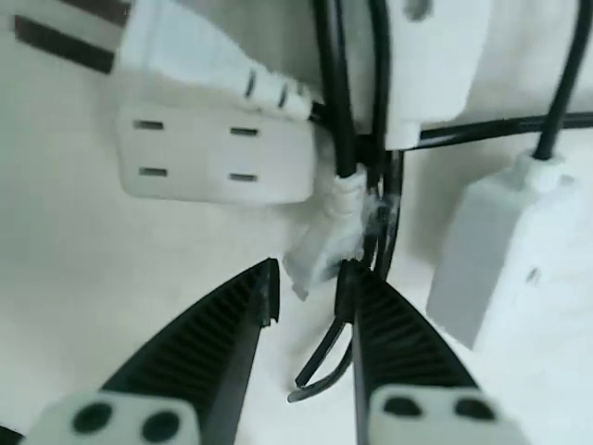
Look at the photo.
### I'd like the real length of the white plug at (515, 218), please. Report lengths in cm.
Approx. 5.3 centimetres

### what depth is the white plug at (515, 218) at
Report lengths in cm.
Approx. 9.6 centimetres

